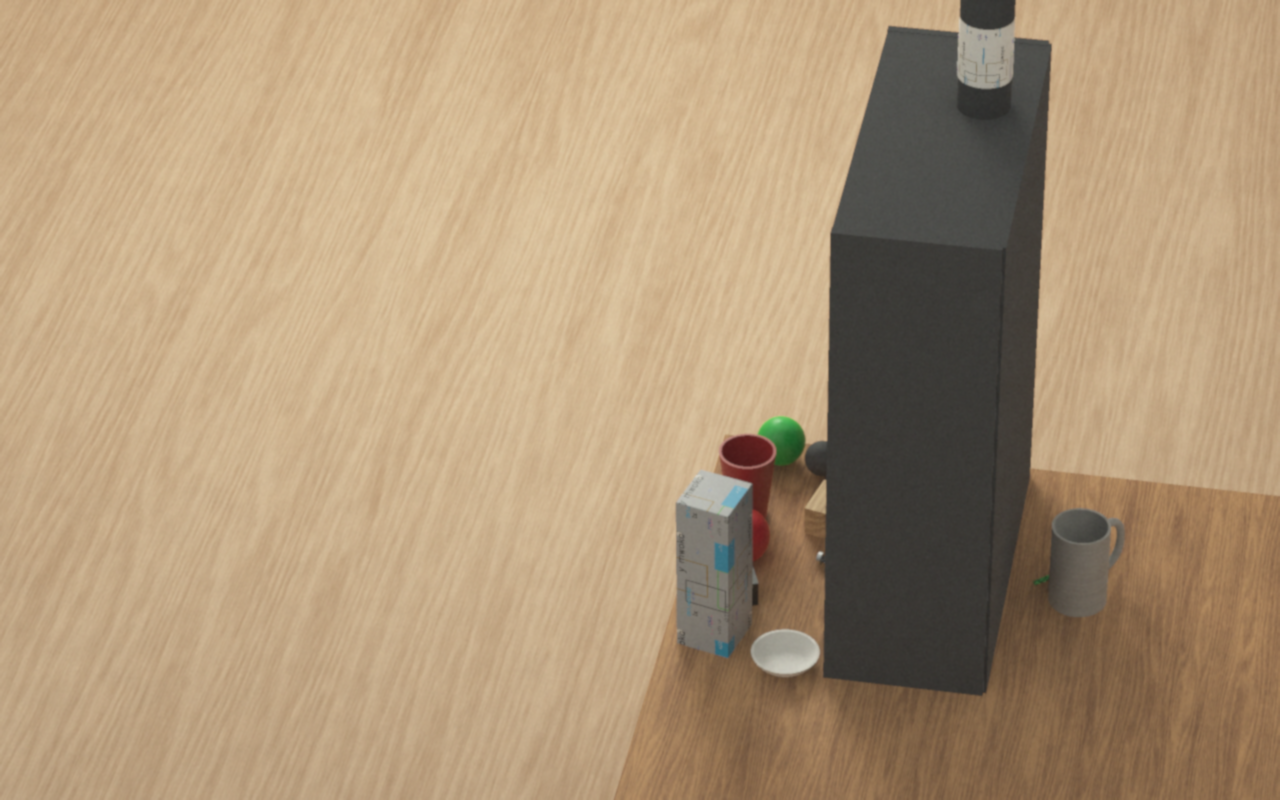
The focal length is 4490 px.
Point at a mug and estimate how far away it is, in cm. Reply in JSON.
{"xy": [1082, 560], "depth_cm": 510.6}
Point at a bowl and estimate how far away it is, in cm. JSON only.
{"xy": [785, 652], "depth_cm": 510.6}
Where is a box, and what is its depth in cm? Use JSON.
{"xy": [714, 563], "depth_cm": 503.0}
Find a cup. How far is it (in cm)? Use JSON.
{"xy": [750, 465], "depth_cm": 530.7}
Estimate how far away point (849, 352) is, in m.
4.797
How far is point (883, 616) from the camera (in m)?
5.005
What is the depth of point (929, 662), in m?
5.032
